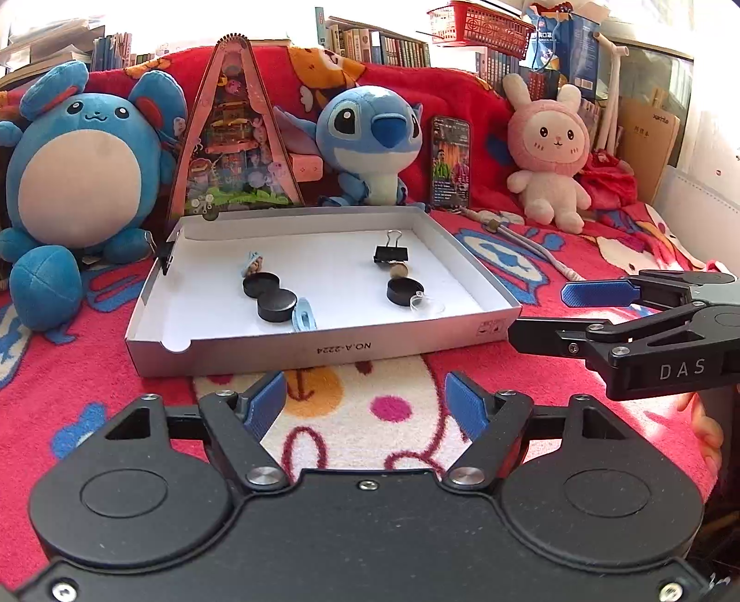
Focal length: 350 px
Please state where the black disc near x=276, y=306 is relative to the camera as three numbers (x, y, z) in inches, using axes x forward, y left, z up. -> (10.4, 2.8, -0.5)
